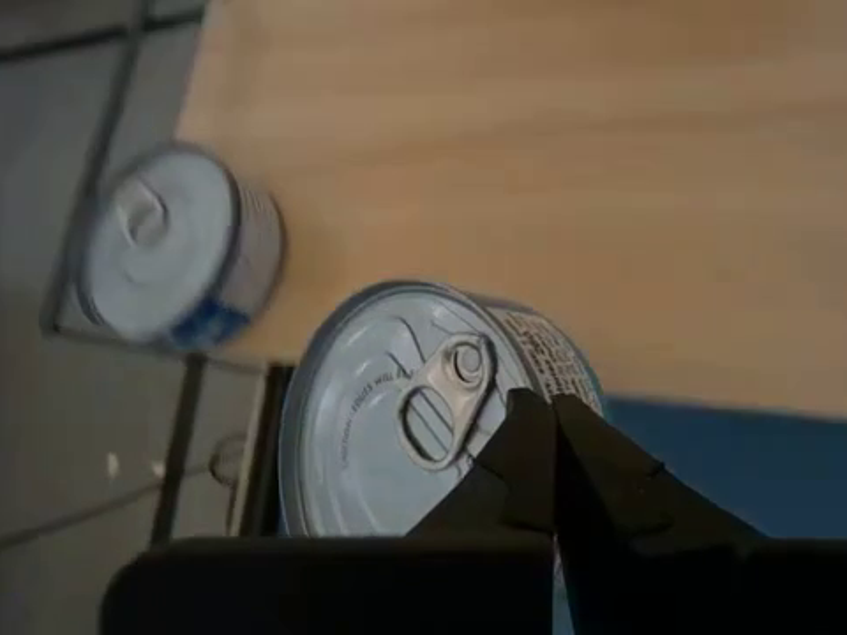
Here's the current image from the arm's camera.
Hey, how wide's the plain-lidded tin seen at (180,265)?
roughly 8.2 cm
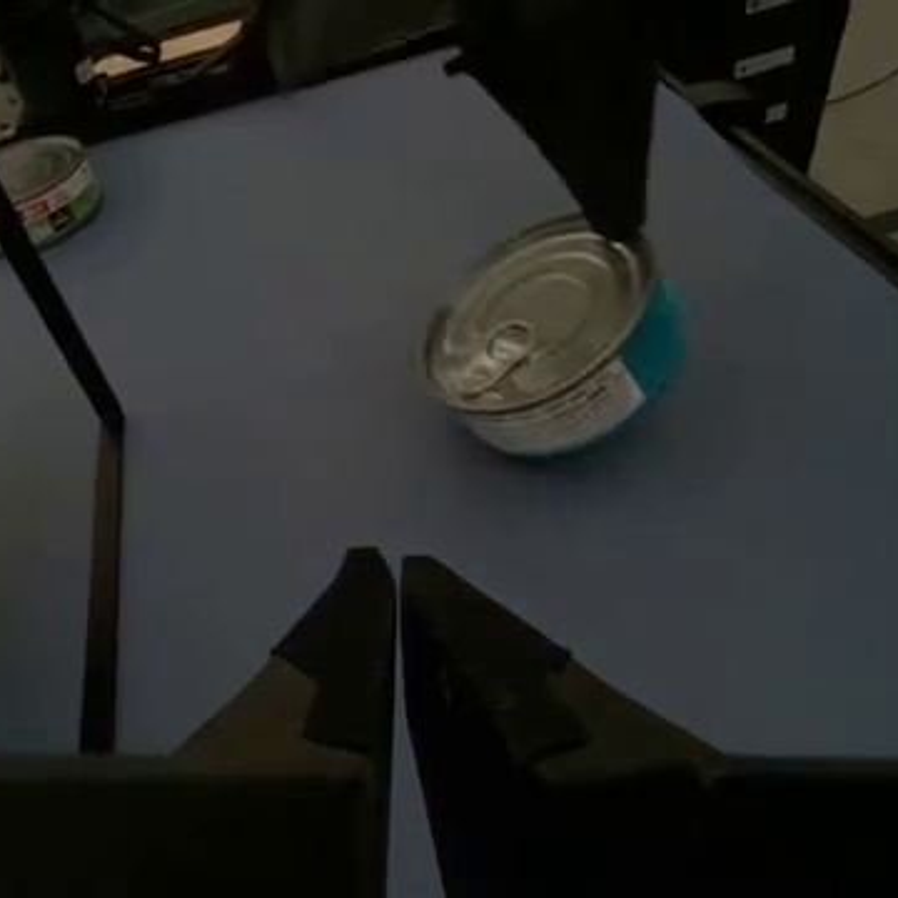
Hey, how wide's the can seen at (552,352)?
roughly 8.2 cm
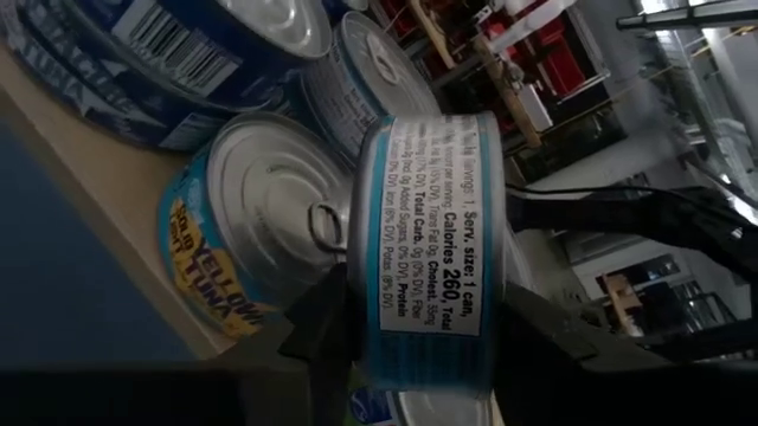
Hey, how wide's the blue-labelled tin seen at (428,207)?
roughly 3.2 cm
